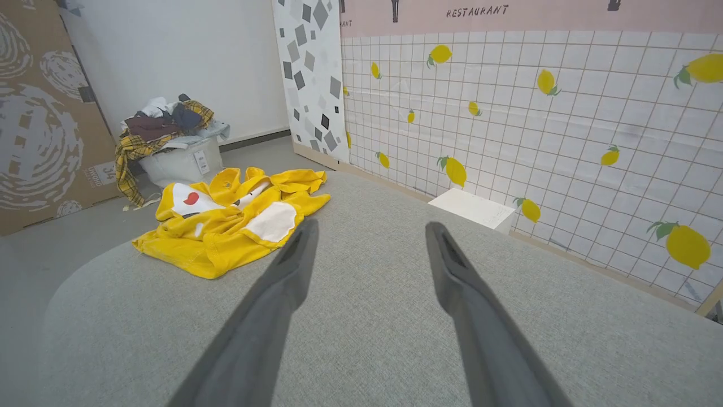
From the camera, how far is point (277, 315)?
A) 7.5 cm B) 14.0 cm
A
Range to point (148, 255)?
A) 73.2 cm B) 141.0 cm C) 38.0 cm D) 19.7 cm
C
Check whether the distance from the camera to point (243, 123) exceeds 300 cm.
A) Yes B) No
B
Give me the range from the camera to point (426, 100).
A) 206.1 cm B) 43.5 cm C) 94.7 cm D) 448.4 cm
C
